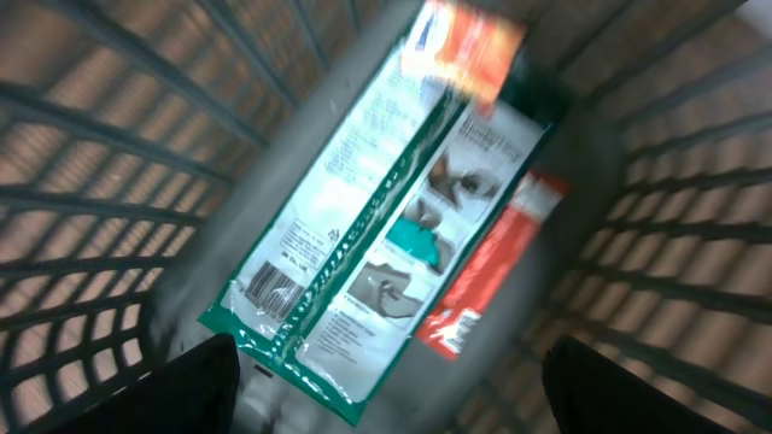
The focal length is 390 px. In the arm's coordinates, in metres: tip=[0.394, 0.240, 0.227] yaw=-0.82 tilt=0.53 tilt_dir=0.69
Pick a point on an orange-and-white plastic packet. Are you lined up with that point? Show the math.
Orange-and-white plastic packet: at (465, 41)
Where the gripper would land: (378, 281)
Gap right in the picture ≈ 0.061 m
Gap up in the picture ≈ 0.173 m
Picture right, in the arm's axes = (cos(yaw), sin(yaw)) = (cos(-0.82), sin(-0.82)) = (0.682, -0.731)
Picture up, in the arm's axes = (-sin(yaw), cos(yaw)) = (0.731, 0.682)
Move = gap right × picture right + gap up × picture up = 0.061 × (0.682, -0.731) + 0.173 × (0.731, 0.682) = (0.168, 0.073) m
New position = tip + move = (0.394, 0.240) + (0.168, 0.073) = (0.562, 0.313) m
Length of the move = √(0.168² + 0.073²) = 0.183 m
Lined up (within 0.02 m)? 0.183 ≥ 0.02, so no
